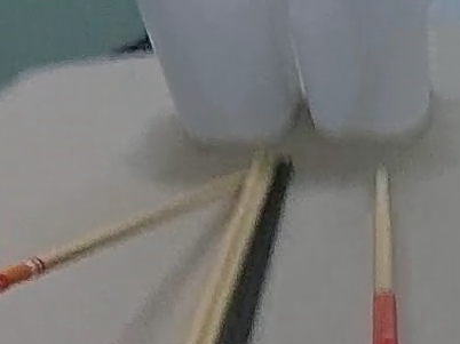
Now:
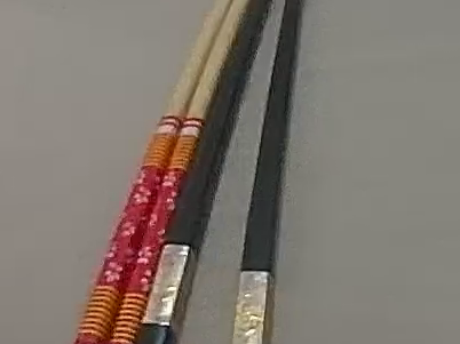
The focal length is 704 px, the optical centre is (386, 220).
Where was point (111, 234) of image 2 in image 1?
out of view
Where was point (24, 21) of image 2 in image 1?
[67, 285]
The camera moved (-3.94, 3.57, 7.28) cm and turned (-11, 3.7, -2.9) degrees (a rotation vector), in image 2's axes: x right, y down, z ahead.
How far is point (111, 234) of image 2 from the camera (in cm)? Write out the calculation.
Match in image 1: out of view, so can't triangulate
Estimated depth ~ 15.3 cm
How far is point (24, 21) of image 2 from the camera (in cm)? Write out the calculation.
Match in image 1: (67, 285)
Lens distortion: too large to triangulate
Estimated depth ~ 22.0 cm
